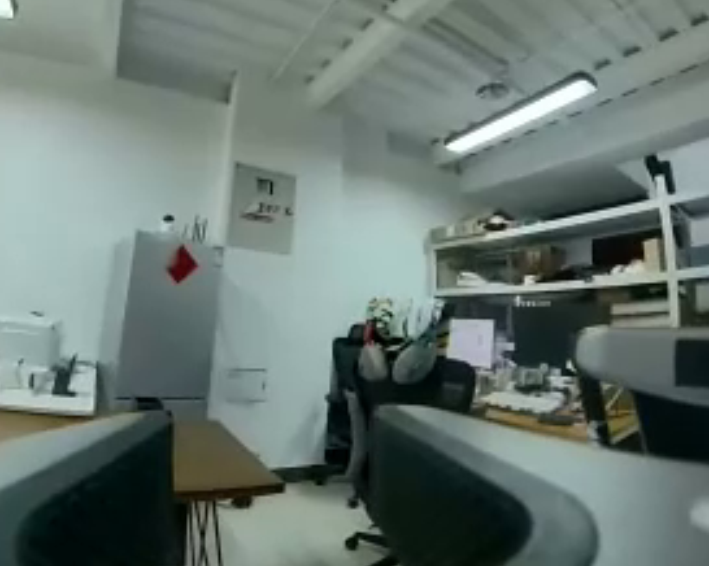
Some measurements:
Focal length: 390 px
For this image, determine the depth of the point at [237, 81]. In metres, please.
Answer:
2.39 metres
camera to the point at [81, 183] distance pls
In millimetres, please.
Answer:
1984 millimetres
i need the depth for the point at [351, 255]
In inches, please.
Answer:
121 inches
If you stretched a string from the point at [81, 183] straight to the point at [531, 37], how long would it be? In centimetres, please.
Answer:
295 centimetres
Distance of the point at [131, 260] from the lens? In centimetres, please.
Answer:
166 centimetres
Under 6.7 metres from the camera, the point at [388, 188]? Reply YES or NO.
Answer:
YES
